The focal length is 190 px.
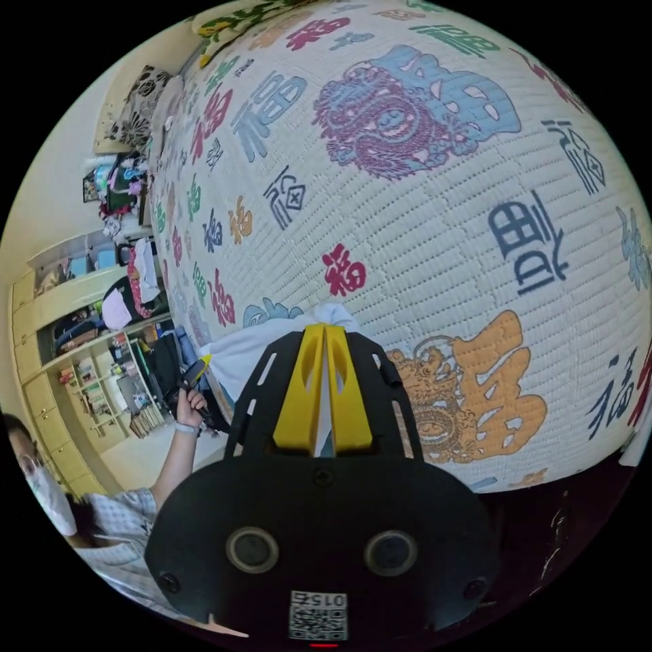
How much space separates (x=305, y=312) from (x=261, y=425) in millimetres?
119

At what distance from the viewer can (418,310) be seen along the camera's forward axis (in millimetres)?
111

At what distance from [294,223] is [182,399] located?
19.05 inches

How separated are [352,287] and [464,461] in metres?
0.181

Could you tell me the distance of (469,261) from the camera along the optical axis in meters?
0.084

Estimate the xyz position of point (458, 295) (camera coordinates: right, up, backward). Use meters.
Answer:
(0.076, 0.022, -0.094)

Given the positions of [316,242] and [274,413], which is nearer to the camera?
[274,413]

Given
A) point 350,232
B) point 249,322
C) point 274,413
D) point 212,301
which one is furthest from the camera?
point 212,301

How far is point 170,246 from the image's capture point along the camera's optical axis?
39.8 cm

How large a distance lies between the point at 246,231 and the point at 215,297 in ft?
0.473

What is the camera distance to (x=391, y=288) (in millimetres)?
117

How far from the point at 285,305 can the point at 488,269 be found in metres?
0.165

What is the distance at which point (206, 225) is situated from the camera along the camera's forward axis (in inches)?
9.01

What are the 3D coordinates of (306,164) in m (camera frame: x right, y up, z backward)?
(-0.015, 0.131, -0.114)

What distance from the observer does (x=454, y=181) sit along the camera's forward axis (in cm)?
7.2

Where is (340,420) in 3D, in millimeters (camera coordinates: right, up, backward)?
(5, -32, -65)

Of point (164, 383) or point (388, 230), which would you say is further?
point (164, 383)

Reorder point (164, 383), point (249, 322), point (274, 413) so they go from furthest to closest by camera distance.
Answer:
point (164, 383)
point (249, 322)
point (274, 413)

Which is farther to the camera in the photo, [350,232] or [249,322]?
[249,322]

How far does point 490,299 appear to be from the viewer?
0.083m

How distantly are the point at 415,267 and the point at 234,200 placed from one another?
8.17 inches

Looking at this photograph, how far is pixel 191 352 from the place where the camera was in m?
0.502

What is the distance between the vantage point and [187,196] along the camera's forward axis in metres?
0.253
